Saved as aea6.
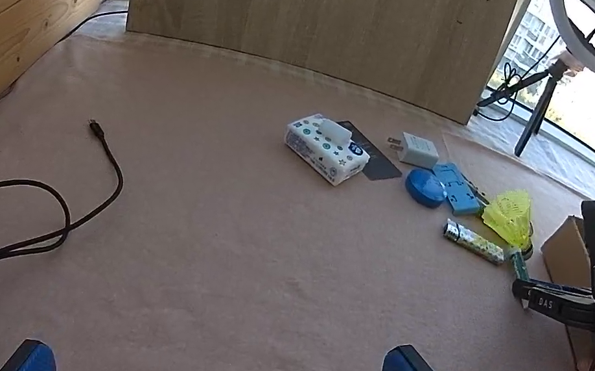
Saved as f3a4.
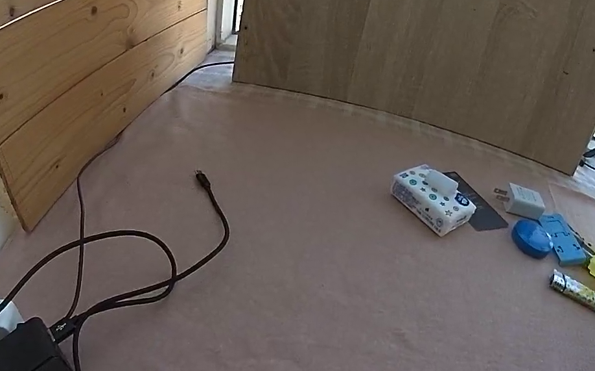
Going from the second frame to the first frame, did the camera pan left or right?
Right.
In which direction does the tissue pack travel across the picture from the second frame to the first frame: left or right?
Left.
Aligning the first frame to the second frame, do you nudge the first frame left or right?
Right.
